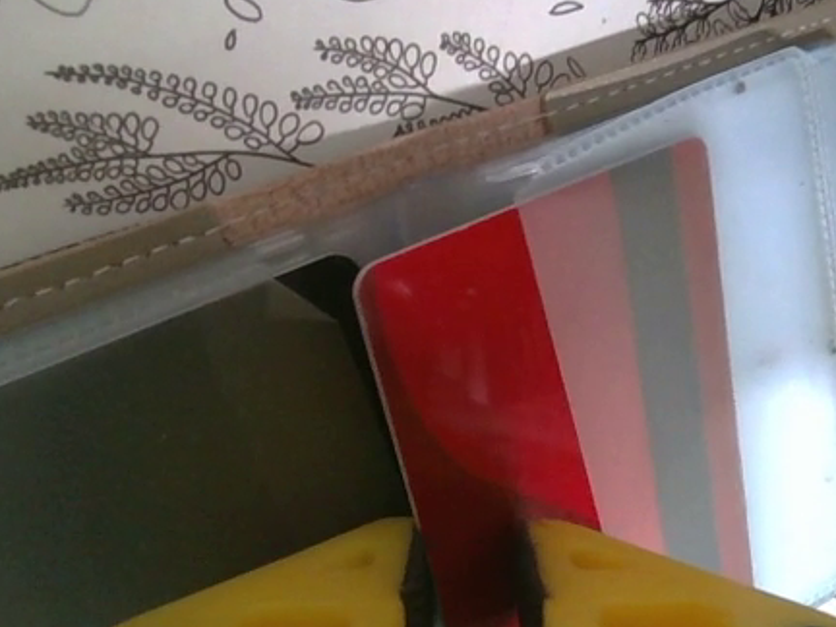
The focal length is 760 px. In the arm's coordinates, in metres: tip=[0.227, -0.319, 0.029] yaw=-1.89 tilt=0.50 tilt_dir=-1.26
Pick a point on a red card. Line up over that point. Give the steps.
Red card: pixel (540, 364)
Where the gripper would land: (474, 553)
Error right in the image: about 0.008 m
Error up in the image: about 0.025 m
Image right, in the arm's axes = (cos(yaw), sin(yaw)) = (cos(-1.89), sin(-1.89)) = (-0.314, -0.949)
Image up, in the arm's axes = (-sin(yaw), cos(yaw)) = (0.949, -0.314)
Move = error right * image right + error up * image up = 0.008 * (-0.314, -0.949) + 0.025 * (0.949, -0.314) = (0.021, -0.015) m
Goal = tip + move = (0.227, -0.319) + (0.021, -0.015) = (0.248, -0.334) m
Distance to move = sqrt(0.021^2 + (-0.015)^2) = 0.026 m
Lined up already (within 0.02 m)? 0.026 >= 0.02, so no
